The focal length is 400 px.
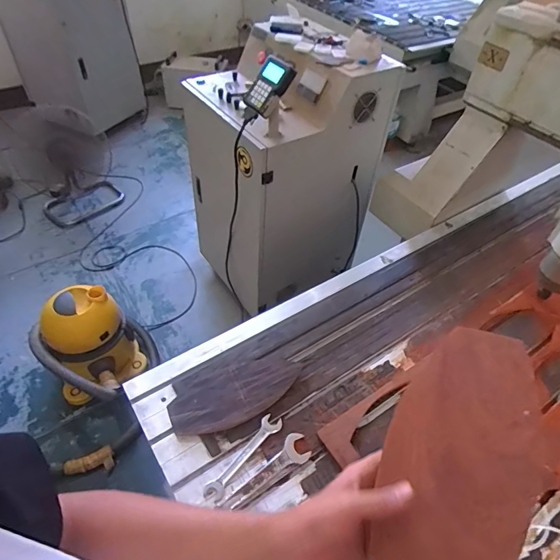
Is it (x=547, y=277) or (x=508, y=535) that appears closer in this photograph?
(x=508, y=535)

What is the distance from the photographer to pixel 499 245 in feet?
4.08

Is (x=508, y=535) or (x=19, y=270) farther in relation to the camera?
(x=19, y=270)

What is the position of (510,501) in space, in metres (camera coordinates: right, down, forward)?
(0.186, 0.179, 0.326)

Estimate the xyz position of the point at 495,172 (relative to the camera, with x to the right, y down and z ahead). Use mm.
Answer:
(664, -332, 1244)

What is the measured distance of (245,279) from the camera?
1.78 metres

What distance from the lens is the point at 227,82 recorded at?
4.851 ft

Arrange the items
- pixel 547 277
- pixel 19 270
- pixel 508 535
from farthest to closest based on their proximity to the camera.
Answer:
pixel 19 270 → pixel 547 277 → pixel 508 535

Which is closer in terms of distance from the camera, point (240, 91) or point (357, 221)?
point (240, 91)

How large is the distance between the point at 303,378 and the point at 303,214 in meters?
0.87

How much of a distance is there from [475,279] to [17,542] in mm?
1155

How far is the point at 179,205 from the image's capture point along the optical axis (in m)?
2.58

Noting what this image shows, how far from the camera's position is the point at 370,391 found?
0.89 meters

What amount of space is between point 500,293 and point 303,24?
1.16 m

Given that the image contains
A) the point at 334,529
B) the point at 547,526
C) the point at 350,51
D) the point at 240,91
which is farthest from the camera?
the point at 240,91

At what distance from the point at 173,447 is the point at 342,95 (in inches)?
42.56

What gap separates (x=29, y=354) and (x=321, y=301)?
1390 mm

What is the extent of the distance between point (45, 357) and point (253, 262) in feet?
2.84

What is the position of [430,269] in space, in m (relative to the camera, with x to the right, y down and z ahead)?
(0.432, -0.030, 1.159)

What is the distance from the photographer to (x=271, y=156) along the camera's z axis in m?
1.31

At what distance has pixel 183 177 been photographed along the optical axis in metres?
2.73

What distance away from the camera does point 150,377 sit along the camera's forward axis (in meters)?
0.89

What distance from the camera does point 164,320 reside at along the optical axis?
1.93 metres
